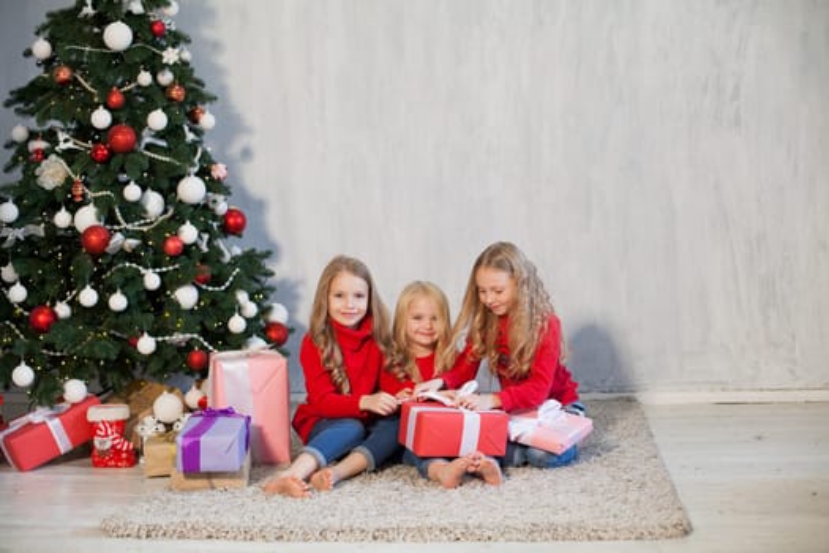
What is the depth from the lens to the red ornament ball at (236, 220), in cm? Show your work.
Opposite edges: (234, 207), (234, 235)
Actual size across the view ≈ 9.5 cm
Size in pixels = 235 - 207 = 28 px
Focal length ≈ 1100 px
Distance = focal length * actual size / size in pixels = 1100 * 9.5 / 28 = 373.2 cm
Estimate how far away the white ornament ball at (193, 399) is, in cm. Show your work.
Opposite edges: (195, 384), (195, 410)
Actual size across the view ≈ 8.1 cm
Size in pixels = 410 - 384 = 26 px
Distance = focal length * actual size / size in pixels = 1100 * 8.1 / 26 = 342.7 cm
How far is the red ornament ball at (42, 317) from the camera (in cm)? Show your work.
Opposite edges: (29, 318), (56, 318)
Actual size across the view ≈ 8.7 cm
Size in pixels = 56 - 29 = 27 px
Distance = focal length * actual size / size in pixels = 1100 * 8.7 / 27 = 354.4 cm
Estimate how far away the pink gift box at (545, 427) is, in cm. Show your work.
Opposite edges: (510, 416), (586, 437)
Actual size across the view ≈ 23.4 cm
Size in pixels = sqrt((586 - 510)^2 + (437 - 416)^2) = 79 px
Distance = focal length * actual size / size in pixels = 1100 * 23.4 / 79 = 325.8 cm
